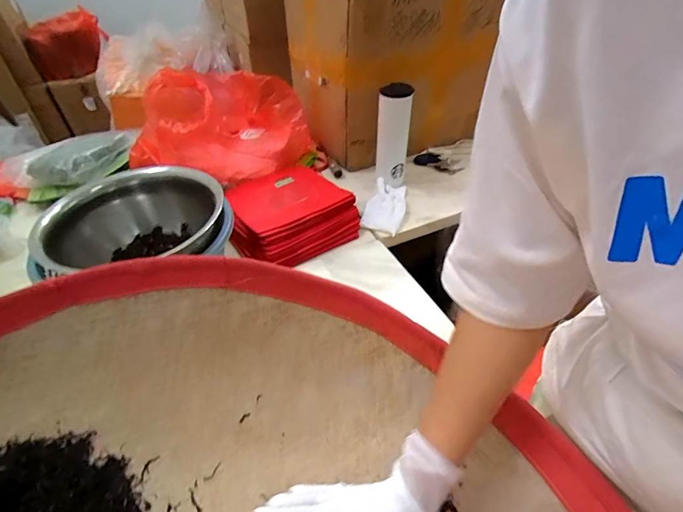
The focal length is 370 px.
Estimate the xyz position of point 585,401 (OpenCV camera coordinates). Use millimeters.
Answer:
(238, 142, 365)

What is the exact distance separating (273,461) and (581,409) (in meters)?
0.34

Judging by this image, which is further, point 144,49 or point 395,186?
point 144,49

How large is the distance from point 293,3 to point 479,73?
480 mm

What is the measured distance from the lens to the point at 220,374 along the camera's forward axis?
489 mm

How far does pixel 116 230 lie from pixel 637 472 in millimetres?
800

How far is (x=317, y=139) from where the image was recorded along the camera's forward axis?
1034mm

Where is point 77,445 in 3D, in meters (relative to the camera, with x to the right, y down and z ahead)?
(-0.317, 0.227, 0.428)

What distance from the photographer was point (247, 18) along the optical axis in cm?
117.3

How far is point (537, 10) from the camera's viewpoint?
0.20m

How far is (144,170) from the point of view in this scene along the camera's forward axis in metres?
0.69

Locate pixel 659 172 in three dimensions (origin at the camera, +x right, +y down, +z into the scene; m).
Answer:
(0.159, -0.041, 0.191)

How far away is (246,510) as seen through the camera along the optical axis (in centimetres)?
40.6

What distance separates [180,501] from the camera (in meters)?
0.41

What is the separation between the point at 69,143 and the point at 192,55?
65.8 cm

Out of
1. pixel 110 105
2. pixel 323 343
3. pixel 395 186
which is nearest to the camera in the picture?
pixel 323 343

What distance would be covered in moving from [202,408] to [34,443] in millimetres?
191

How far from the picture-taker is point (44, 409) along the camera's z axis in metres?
0.44

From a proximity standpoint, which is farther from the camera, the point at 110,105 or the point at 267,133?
the point at 110,105

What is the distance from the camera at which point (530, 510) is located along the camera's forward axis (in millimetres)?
379

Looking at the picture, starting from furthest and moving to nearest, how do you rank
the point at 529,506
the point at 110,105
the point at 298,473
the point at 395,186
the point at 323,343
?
the point at 110,105 > the point at 395,186 > the point at 323,343 > the point at 298,473 > the point at 529,506

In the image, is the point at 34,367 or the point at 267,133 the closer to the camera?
the point at 34,367

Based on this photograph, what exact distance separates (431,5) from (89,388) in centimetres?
91.2
